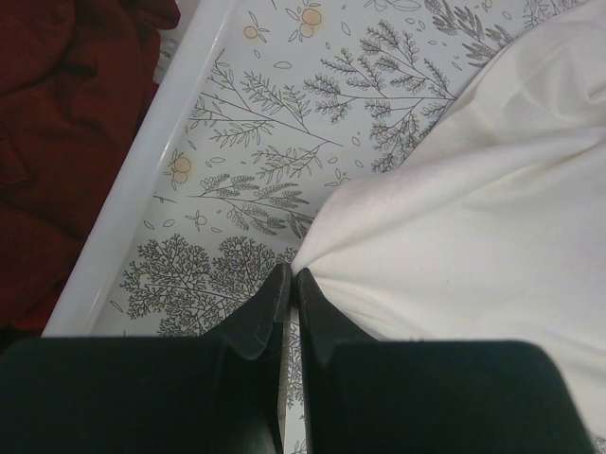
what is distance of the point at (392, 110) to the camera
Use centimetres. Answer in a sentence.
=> Seen from the camera, the point at (392, 110) lies at a depth of 25.3 cm.
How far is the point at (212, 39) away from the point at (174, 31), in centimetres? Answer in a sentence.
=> The actual distance between the point at (212, 39) and the point at (174, 31) is close to 11.2 cm.
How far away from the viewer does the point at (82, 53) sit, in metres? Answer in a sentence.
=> Looking through the camera, the point at (82, 53) is about 0.170 m away.
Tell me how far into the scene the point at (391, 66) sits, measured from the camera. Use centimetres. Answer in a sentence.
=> The camera sees the point at (391, 66) at a depth of 25.3 cm.
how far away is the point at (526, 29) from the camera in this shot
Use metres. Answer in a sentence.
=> The distance between the lens and the point at (526, 29) is 0.269 m.
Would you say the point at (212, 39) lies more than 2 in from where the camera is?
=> yes
